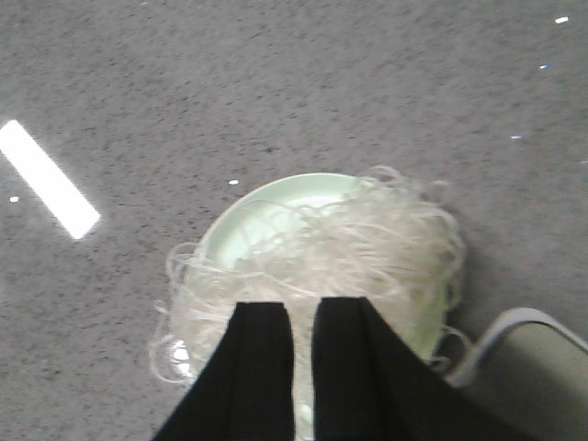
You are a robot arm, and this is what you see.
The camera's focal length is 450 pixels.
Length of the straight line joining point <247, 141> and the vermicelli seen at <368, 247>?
Straight line: 184 mm.

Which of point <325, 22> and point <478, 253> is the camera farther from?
Point <325, 22>, it's more distant.

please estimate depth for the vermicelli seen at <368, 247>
It's about 246 mm away.

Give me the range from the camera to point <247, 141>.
Maybe 391 mm.

